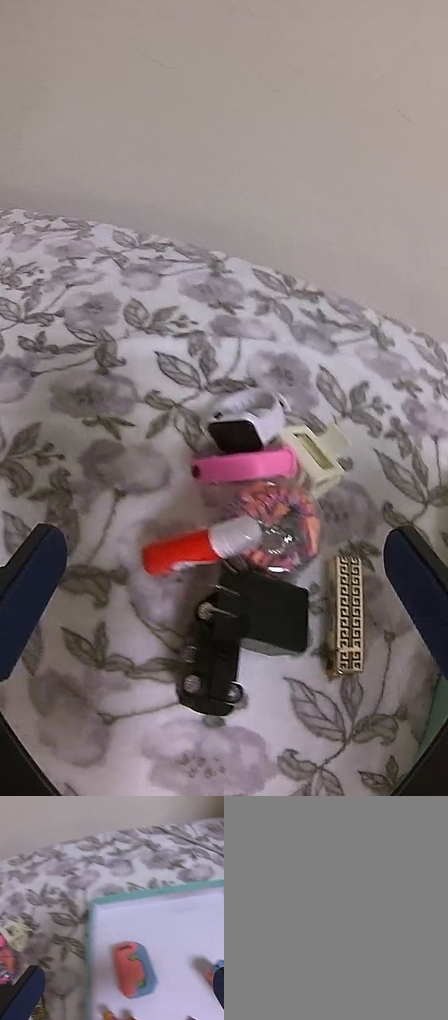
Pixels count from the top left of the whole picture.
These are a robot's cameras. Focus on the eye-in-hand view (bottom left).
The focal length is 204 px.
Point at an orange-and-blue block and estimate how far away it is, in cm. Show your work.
Pixel: (135, 969)
Opposite edges: (115, 973), (151, 965)
Span in pixels = sqrt((151 - 115)**2 + (973 - 965)**2) = 37 px
Real span ~ 4.6 cm
Distance from the camera = focal length * real span / span in pixels = 204 * 4.6 / 37 = 25.4 cm
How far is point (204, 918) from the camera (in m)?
0.283
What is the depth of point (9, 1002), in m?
0.069
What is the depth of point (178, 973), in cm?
24.1
